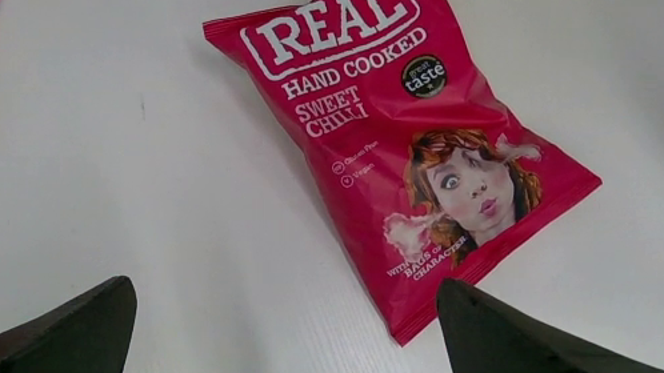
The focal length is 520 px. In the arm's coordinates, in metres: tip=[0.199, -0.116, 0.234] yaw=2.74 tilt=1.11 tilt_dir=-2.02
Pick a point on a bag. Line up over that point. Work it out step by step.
Bag: at (435, 183)
Spot straight below the gripper: (265, 327)
Gap right in the image ≈ 0.110 m
Gap up in the image ≈ 0.094 m
Image right, in the arm's axes = (cos(yaw), sin(yaw)) = (cos(2.74), sin(2.74)) = (-0.920, 0.391)
Image up, in the arm's axes = (-sin(yaw), cos(yaw)) = (-0.391, -0.920)
Move = gap right × image right + gap up × image up = 0.110 × (-0.920, 0.391) + 0.094 × (-0.391, -0.920) = (-0.138, -0.043) m
Goal = tip + move = (0.199, -0.116) + (-0.138, -0.043) = (0.061, -0.159) m
Distance to move = √((-0.138)² + (-0.043)²) = 0.145 m
Lined up before moving (within 0.02 m)? 0.145 ≥ 0.02, so no
